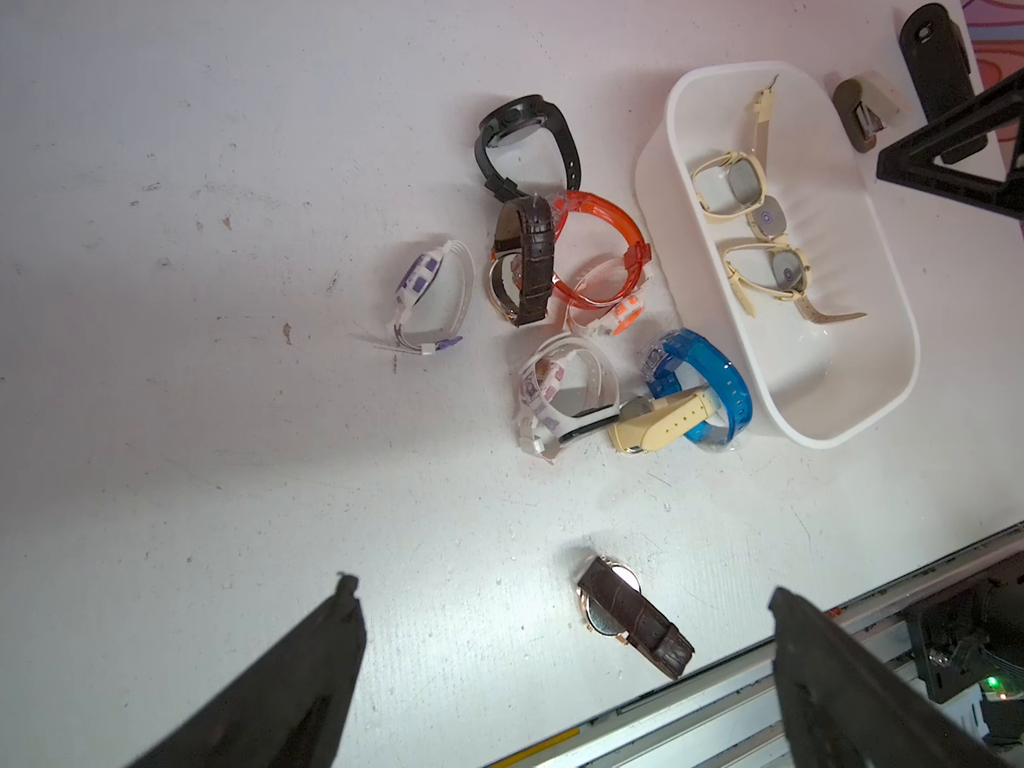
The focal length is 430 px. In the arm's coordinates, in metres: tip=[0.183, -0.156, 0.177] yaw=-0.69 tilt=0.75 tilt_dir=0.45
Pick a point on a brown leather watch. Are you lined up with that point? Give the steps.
Brown leather watch: pixel (634, 625)
Where the gripper would land if lowered vertically: (456, 527)
Offset right in the image ≈ 0.085 m
Offset up in the image ≈ -0.044 m
Image right, in the arm's axes = (cos(yaw), sin(yaw)) = (cos(-0.69), sin(-0.69)) = (0.771, -0.637)
Image up, in the arm's axes = (-sin(yaw), cos(yaw)) = (0.637, 0.771)
Move = offset right * image right + offset up * image up = 0.085 * (0.771, -0.637) + (-0.044) * (0.637, 0.771) = (0.038, -0.088) m
Goal = tip + move = (0.183, -0.156) + (0.038, -0.088) = (0.221, -0.244) m
Distance to move = sqrt(0.038^2 + (-0.088)^2) = 0.096 m
Lined up (within 0.02 m)? 0.096 >= 0.02, so no
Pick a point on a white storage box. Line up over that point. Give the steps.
White storage box: pixel (837, 384)
Where the gripper would land if lowered vertically: (456, 527)
Offset right in the image ≈ 0.310 m
Offset up in the image ≈ 0.095 m
Image right, in the arm's axes = (cos(yaw), sin(yaw)) = (cos(-0.69), sin(-0.69)) = (0.771, -0.637)
Image up, in the arm's axes = (-sin(yaw), cos(yaw)) = (0.637, 0.771)
Move = offset right * image right + offset up * image up = 0.310 * (0.771, -0.637) + 0.095 * (0.637, 0.771) = (0.300, -0.124) m
Goal = tip + move = (0.183, -0.156) + (0.300, -0.124) = (0.483, -0.280) m
Distance to move = sqrt(0.300^2 + (-0.124)^2) = 0.325 m
Lined up before moving (within 0.02 m)? 0.325 >= 0.02, so no
